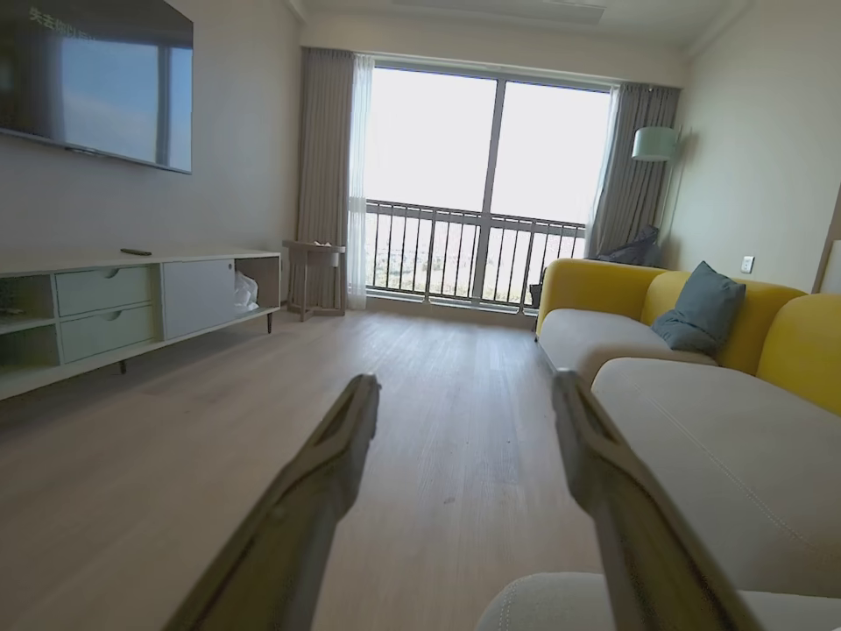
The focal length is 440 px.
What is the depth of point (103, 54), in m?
1.51
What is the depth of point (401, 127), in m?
3.41
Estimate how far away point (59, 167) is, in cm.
144.4
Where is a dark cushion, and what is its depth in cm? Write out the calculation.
Location: (694, 325)
Endpoints: (676, 350), (731, 279)
Size in the image = √((731 - 676)² + (350 - 279)²) = 90 px
True size ≈ 32.9 cm
Depth = focal length × true size / size in the image = 440 × 32.9 / 90 = 160.8 cm
